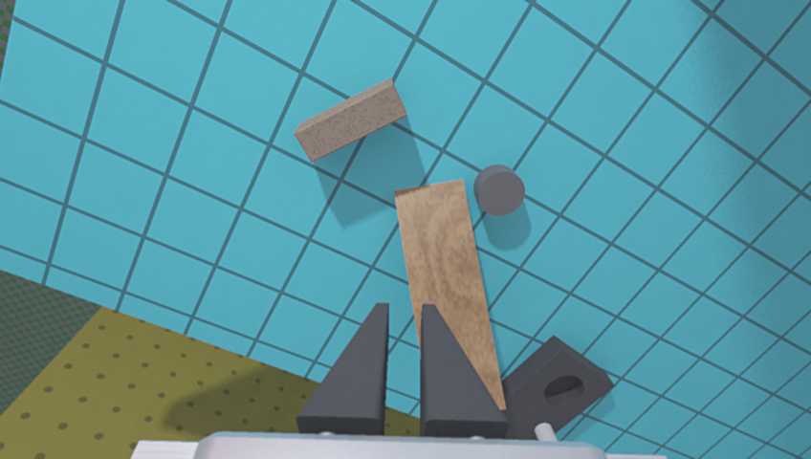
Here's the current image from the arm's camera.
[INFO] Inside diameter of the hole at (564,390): 32 millimeters
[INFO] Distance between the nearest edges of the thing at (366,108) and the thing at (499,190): 63 millimeters
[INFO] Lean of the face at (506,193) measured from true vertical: 90°
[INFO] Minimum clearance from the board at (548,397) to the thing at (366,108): 210 millimeters
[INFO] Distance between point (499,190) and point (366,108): 96 millimeters
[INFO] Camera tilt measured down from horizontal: 64°
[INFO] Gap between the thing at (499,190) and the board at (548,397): 122 millimeters
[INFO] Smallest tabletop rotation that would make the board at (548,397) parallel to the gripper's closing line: 52°
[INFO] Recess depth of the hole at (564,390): 13 millimeters
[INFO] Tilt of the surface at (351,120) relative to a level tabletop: 0°
